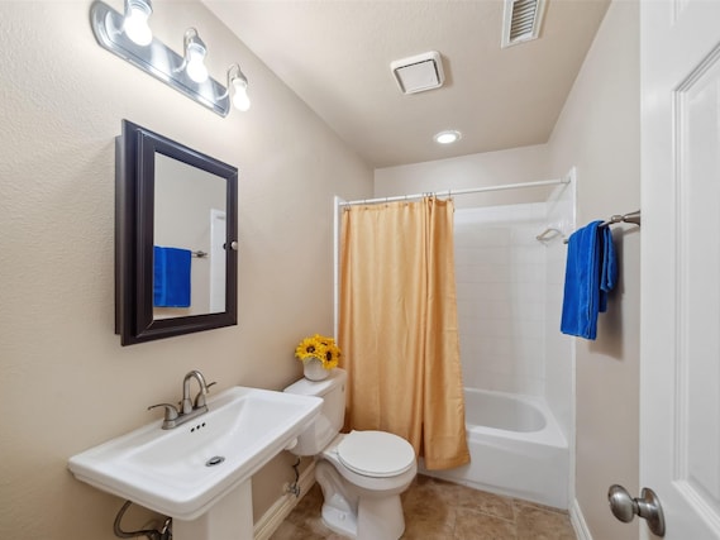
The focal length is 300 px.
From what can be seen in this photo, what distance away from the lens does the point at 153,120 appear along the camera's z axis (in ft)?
3.51

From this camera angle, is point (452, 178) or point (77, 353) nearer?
point (77, 353)

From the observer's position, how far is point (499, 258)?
2424 mm

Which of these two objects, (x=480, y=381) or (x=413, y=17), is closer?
(x=413, y=17)

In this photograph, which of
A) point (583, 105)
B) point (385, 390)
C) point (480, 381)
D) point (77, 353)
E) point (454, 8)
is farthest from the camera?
point (480, 381)

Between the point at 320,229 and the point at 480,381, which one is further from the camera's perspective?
the point at 480,381

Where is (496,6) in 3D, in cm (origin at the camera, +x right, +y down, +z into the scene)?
(55, -105, 116)

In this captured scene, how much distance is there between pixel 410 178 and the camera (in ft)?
9.05

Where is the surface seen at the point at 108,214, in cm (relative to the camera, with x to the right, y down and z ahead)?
(-75, -17, 94)

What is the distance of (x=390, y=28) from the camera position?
128 centimetres

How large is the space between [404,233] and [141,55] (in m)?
1.48

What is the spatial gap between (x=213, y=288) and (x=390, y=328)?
114 centimetres

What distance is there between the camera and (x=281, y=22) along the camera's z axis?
128cm

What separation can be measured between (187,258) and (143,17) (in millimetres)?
742

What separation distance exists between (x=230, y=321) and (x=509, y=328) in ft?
6.88

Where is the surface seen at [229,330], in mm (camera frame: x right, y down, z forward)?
(-563, 268, 1345)

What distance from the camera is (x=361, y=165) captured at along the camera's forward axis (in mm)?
2629

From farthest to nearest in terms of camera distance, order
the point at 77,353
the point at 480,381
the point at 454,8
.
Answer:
the point at 480,381
the point at 454,8
the point at 77,353

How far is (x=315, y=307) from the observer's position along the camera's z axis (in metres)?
1.97

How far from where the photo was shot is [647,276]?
529 millimetres

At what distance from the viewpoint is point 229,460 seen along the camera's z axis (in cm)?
85

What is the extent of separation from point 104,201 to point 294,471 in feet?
5.34

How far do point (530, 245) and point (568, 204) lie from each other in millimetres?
718
